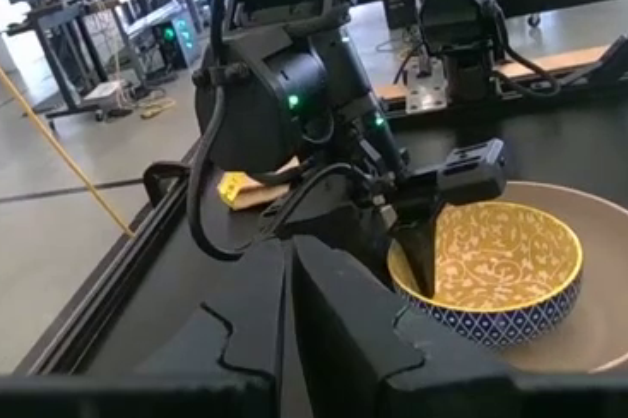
To bring the tool in line with the small bowl at (x=510, y=256), nudge it right.
Along the gripper's pointing direction, the small bowl at (x=510, y=256) lies ahead of the fingertips by 25.0cm.
